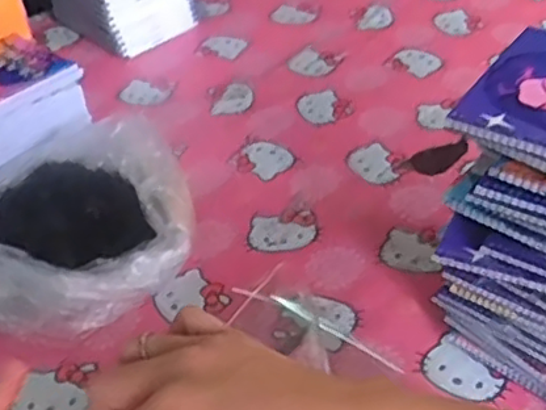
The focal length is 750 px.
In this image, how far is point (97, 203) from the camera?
81.9cm

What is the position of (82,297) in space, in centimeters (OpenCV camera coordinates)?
(-19.5, 9.5, 76.6)

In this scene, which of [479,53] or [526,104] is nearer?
[526,104]

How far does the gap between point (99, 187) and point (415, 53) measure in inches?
23.44

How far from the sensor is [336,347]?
75.6 centimetres

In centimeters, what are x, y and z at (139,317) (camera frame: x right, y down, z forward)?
(-14.4, 12.2, 81.0)

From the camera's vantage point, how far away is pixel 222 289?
0.834 meters

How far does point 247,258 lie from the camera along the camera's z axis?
34.38 inches

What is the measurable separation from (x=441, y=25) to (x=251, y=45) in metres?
0.323

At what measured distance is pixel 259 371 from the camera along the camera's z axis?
31.7 centimetres

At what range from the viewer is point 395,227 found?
2.876 feet

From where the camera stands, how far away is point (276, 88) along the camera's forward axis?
3.766 feet

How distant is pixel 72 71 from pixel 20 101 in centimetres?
8.0

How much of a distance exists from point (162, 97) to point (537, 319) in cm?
69.8

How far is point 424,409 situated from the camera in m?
0.322

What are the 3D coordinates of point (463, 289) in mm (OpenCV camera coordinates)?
(174, 77, 680)

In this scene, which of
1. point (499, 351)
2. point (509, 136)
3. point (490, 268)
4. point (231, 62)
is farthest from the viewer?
point (231, 62)

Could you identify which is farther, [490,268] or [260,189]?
[260,189]

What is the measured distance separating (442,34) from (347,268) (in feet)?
1.887

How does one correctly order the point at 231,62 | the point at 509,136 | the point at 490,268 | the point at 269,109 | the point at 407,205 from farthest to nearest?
the point at 231,62 → the point at 269,109 → the point at 407,205 → the point at 490,268 → the point at 509,136

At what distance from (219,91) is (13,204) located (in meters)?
0.405

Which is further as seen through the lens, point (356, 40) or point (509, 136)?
point (356, 40)

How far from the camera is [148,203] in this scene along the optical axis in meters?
0.823
